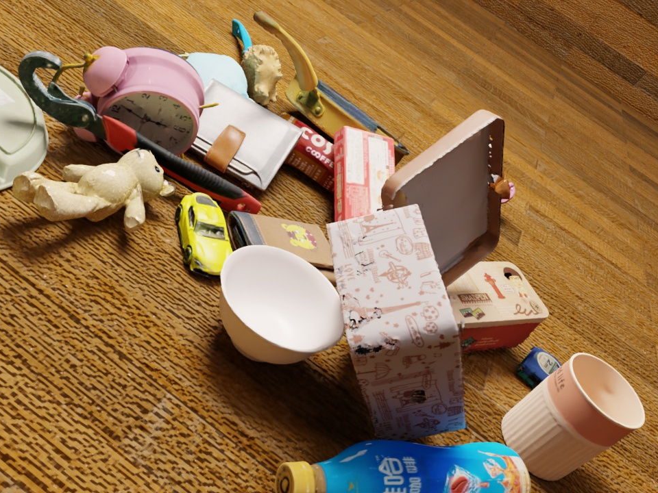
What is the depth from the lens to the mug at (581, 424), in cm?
62.3
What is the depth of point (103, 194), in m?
0.535
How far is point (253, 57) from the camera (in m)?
0.925
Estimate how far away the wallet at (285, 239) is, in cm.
66.2
